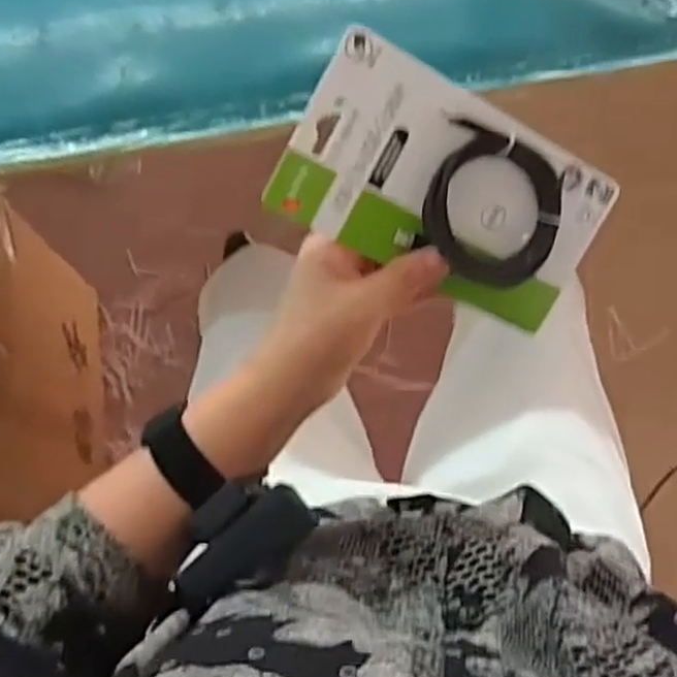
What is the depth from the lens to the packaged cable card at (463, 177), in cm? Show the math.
Edges: (304, 108), (584, 256)
True size across the view ≈ 16.9 cm
Apparent size = sqrt((584 - 304)^2 + (256 - 108)^2) = 317 px
Focal length ≈ 740 px
Depth = focal length * true size / apparent size = 740 * 16.9 / 317 = 39.5 cm
